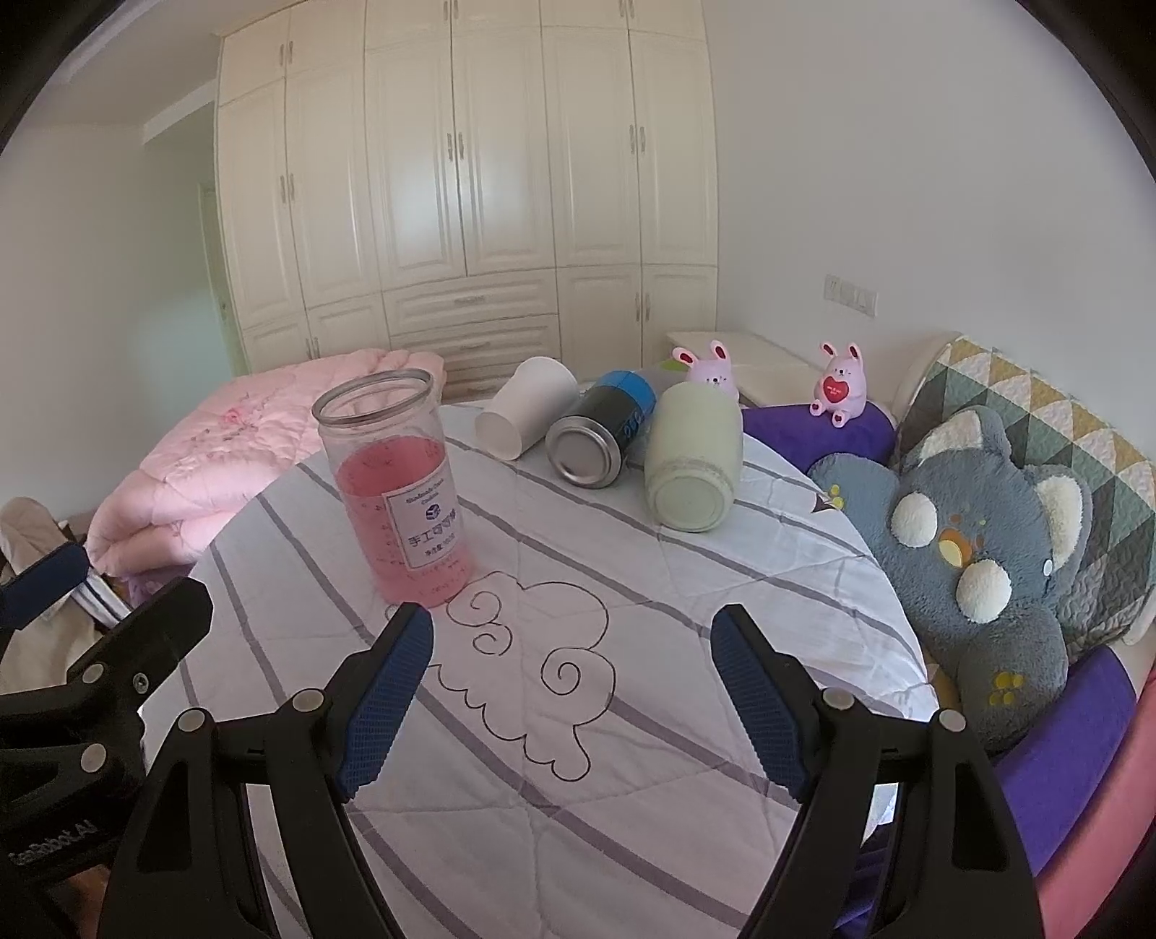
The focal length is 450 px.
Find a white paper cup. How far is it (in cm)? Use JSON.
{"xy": [528, 417], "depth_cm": 38.5}
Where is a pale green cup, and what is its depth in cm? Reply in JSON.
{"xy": [696, 457], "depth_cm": 27.9}
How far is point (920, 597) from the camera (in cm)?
52.7
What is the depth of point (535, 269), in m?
1.80
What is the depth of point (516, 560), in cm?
29.1
